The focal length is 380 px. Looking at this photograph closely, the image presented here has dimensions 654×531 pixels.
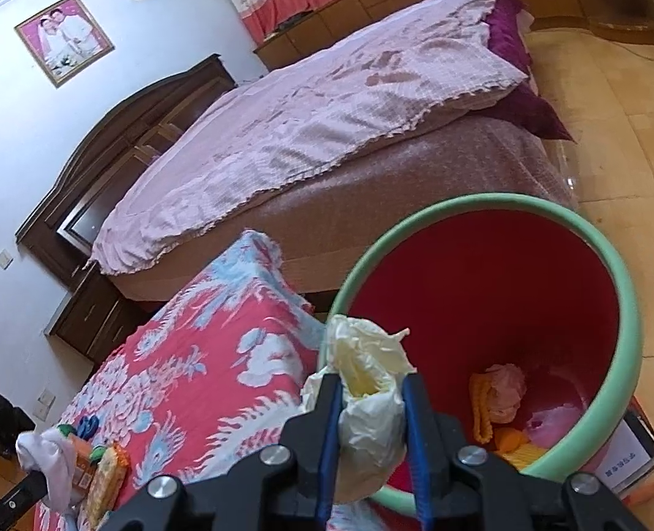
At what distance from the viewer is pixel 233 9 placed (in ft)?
9.59

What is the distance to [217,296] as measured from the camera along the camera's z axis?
1.353 ft

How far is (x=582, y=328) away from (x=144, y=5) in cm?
337.9

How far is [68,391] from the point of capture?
5.625 feet

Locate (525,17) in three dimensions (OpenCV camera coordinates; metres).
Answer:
(1.027, -1.401, 1.523)

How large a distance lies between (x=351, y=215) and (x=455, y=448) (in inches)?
27.62

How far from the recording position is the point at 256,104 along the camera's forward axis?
1842 millimetres

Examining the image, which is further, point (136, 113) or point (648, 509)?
point (136, 113)

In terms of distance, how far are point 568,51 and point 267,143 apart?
1819mm

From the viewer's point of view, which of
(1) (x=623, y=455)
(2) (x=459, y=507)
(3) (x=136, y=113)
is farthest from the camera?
(3) (x=136, y=113)

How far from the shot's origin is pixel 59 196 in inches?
70.38

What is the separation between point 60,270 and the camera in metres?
1.79

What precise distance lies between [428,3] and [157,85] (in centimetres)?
190.5

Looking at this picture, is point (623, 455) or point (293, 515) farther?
point (623, 455)

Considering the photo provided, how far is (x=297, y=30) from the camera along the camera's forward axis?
9.281ft

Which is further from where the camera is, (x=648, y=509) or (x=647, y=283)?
(x=647, y=283)

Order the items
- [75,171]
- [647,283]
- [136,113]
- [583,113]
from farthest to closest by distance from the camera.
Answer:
[136,113]
[75,171]
[583,113]
[647,283]

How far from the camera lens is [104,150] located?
2.03 metres

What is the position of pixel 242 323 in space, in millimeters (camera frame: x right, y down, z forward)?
(-80, 53, 343)

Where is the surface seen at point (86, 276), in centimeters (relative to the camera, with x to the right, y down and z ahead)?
(-123.1, 3.4, 163.3)

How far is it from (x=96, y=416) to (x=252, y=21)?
3594mm

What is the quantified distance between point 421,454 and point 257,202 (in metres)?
0.86

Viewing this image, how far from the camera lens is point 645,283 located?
61.0 centimetres
